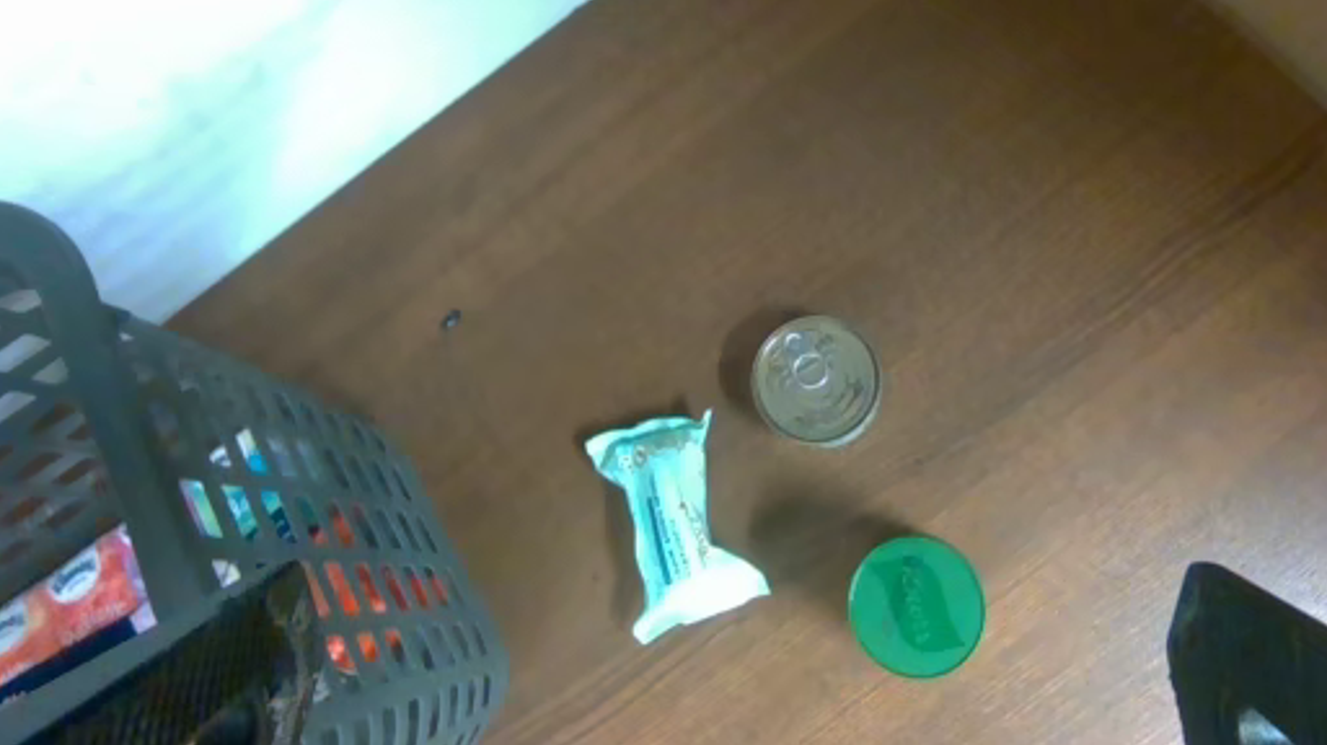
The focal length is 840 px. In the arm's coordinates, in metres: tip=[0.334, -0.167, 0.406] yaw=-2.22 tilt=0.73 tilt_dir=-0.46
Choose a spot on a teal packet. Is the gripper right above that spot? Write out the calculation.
Teal packet: pixel (702, 580)
Where the gripper would land: (865, 558)
Error right in the image: about -0.089 m
Error up in the image: about -0.014 m
Image right, in the arm's axes = (cos(yaw), sin(yaw)) = (cos(-2.22), sin(-2.22)) = (-0.605, -0.797)
Image up, in the arm's axes = (-sin(yaw), cos(yaw)) = (0.797, -0.605)
Move = error right * image right + error up * image up = -0.089 * (-0.605, -0.797) + (-0.014) * (0.797, -0.605) = (0.043, 0.079) m
Goal = tip + move = (0.334, -0.167) + (0.043, 0.079) = (0.377, -0.088) m
Distance to move = sqrt(0.043^2 + 0.079^2) = 0.090 m
Lined up (within 0.02 m)? 0.090 >= 0.02, so no
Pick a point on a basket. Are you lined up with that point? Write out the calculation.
Basket: pixel (104, 428)
Where the gripper would land: (865, 558)
Error right in the image: about -0.246 m
Error up in the image: about 0.040 m
Image right, in the arm's axes = (cos(yaw), sin(yaw)) = (cos(-2.22), sin(-2.22)) = (-0.605, -0.797)
Image up, in the arm's axes = (-sin(yaw), cos(yaw)) = (0.797, -0.605)
Move = error right * image right + error up * image up = -0.246 * (-0.605, -0.797) + 0.040 * (0.797, -0.605) = (0.181, 0.172) m
Goal = tip + move = (0.334, -0.167) + (0.181, 0.172) = (0.515, 0.005) m
Distance to move = sqrt(0.181^2 + 0.172^2) = 0.250 m
Lined up (within 0.02 m)? 0.250 >= 0.02, so no
